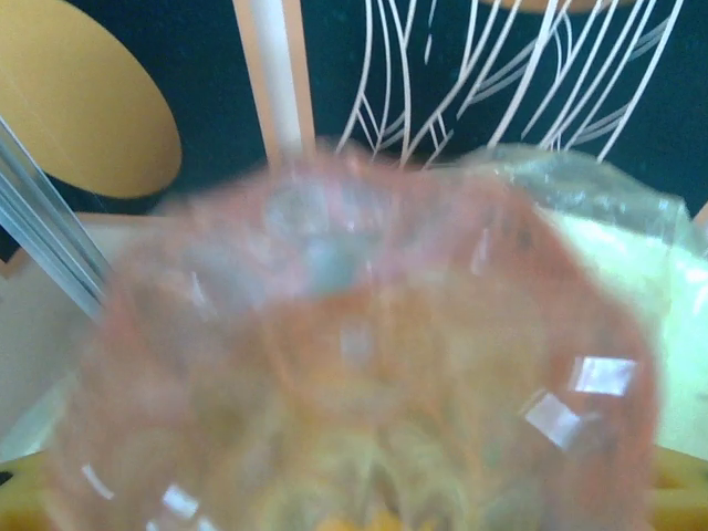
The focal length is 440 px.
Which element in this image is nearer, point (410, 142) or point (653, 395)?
point (653, 395)

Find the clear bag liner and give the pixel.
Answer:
[575,181]

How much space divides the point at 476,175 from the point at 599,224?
4.9 centimetres

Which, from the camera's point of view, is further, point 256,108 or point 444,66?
point 256,108

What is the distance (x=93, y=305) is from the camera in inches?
19.65

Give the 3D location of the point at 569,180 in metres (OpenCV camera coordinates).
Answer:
(0.080, -0.032, 0.161)

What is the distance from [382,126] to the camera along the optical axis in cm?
32.0

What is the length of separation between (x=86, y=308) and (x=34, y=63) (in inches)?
10.81

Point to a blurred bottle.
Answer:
[354,365]

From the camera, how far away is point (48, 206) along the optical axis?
410 mm

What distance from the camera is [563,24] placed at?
0.827ft

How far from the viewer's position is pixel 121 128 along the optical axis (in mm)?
347

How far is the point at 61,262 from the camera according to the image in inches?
17.48

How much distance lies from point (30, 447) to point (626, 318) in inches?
19.85

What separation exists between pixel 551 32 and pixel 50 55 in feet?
1.093

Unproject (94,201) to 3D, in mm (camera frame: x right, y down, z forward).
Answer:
(-249, -64, 420)

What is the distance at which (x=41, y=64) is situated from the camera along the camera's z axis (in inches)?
12.22

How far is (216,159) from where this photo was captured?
36.3 cm
